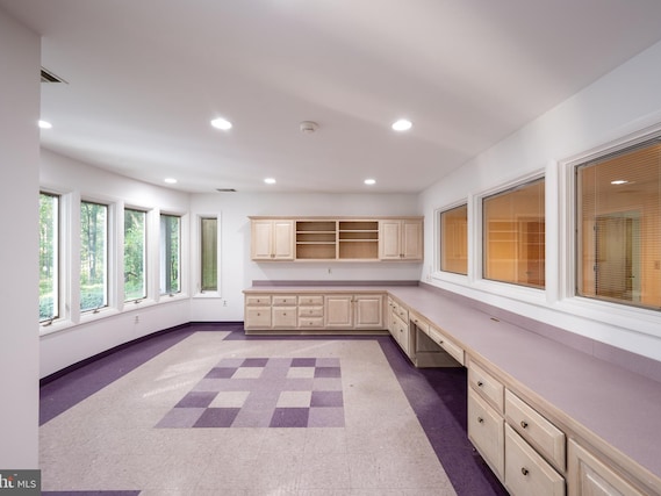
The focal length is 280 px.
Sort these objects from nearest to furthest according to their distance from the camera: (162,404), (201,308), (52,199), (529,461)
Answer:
1. (529,461)
2. (162,404)
3. (52,199)
4. (201,308)

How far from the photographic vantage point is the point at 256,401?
275 cm

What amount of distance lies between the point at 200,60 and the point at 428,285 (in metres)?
4.25

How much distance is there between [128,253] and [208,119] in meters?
3.22

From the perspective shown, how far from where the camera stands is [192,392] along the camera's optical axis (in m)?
2.93

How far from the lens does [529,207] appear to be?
98.6 inches

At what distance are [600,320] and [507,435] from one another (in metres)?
0.87

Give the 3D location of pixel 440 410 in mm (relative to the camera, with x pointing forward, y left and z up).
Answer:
(2580, -1006, -1478)

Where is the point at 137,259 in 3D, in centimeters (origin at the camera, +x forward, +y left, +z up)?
(459, 309, -19)

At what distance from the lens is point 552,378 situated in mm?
1447

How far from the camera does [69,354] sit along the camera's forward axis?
3378mm

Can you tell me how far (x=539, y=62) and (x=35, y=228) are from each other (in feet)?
8.93

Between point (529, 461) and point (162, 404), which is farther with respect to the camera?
point (162, 404)

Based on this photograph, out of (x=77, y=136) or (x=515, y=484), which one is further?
(x=77, y=136)

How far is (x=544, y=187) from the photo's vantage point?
2.29m

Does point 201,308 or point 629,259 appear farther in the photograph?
point 201,308

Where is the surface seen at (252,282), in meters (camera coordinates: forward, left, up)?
(5.36, 1.46, -0.66)

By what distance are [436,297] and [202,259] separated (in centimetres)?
428

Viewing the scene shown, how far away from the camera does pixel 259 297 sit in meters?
4.85

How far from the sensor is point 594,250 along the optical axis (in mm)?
1872

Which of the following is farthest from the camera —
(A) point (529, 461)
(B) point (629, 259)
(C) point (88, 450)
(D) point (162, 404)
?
(D) point (162, 404)

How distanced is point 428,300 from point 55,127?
4.29m

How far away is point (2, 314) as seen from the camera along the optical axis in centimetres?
124
